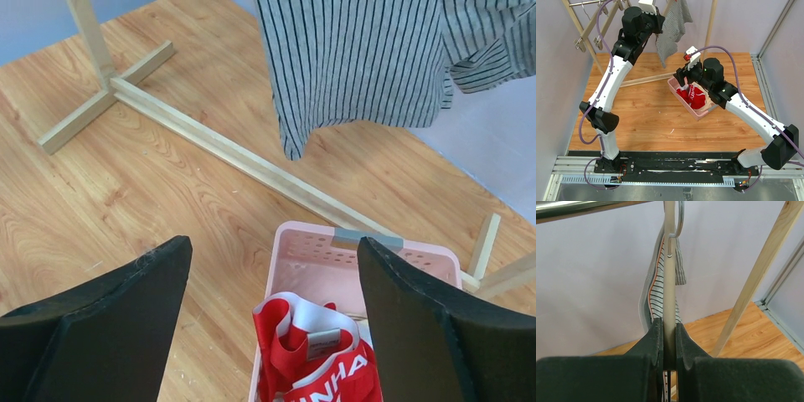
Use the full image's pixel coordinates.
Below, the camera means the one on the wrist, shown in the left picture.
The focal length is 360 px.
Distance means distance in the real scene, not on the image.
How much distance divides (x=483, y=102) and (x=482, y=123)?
0.108ft

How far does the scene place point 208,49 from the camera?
0.650 metres

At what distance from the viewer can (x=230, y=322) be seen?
427 mm

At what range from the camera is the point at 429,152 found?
575 mm

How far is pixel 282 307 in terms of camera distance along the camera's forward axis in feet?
1.136

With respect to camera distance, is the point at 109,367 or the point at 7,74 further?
the point at 7,74

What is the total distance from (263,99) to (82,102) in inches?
11.12

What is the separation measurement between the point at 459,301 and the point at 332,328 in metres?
0.277

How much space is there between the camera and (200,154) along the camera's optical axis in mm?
540

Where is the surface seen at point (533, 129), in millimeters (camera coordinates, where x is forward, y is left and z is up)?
(441, -343, 93)

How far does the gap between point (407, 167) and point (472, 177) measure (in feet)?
0.354

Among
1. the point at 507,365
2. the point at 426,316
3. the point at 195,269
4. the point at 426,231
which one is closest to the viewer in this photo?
the point at 507,365

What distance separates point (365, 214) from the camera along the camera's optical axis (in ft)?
1.676

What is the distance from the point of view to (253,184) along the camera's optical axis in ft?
1.709

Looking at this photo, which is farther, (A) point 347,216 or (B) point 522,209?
(B) point 522,209

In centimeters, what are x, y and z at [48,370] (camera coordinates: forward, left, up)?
(6.4, 3.8, -2.9)

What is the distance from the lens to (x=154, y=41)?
650 millimetres
